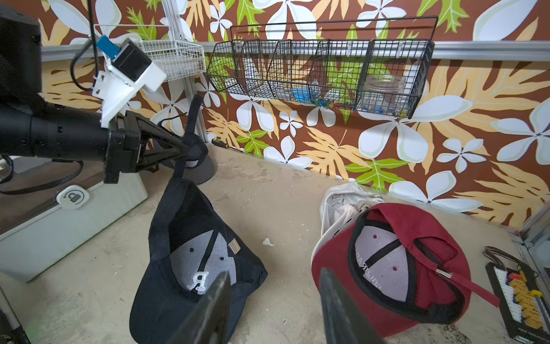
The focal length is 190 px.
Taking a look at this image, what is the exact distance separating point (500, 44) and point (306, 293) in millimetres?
608

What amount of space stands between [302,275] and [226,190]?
1.195ft

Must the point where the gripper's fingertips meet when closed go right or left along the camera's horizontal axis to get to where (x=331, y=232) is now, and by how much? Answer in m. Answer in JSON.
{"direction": "right", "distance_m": 0.116}

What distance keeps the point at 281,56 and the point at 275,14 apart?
0.10 metres

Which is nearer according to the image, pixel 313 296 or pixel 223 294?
pixel 223 294

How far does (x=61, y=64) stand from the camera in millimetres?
526

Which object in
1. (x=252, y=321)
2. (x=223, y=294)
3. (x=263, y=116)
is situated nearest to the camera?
(x=223, y=294)

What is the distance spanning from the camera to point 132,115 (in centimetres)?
25.0

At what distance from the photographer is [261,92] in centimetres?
63.0

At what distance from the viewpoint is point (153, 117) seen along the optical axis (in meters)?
0.78

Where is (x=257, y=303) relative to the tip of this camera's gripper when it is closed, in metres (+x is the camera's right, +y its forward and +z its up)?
(-0.034, 0.297, -0.198)

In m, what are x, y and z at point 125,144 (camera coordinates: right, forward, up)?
(-0.167, 0.218, 0.029)

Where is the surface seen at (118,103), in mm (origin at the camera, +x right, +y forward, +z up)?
(-172, 214, 70)

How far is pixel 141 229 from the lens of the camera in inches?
21.69

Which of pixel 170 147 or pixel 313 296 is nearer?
pixel 170 147

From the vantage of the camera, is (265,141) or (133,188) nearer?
(133,188)

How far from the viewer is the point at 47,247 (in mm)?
451

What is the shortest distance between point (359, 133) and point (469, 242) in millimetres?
378

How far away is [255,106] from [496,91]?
66.6 cm

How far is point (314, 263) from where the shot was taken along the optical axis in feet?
1.25

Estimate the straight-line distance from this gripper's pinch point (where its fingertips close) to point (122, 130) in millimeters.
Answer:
225

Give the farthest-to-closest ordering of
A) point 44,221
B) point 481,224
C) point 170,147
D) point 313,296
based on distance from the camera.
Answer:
point 481,224 → point 44,221 → point 313,296 → point 170,147

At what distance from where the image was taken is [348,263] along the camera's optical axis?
0.38 m

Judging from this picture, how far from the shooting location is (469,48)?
1.318ft

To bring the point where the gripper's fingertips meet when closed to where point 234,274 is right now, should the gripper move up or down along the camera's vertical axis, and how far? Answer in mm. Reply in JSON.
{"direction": "down", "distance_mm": 147}

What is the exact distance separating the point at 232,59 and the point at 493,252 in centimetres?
88.9

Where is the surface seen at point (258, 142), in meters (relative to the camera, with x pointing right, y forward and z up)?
(-0.065, 0.852, 0.119)
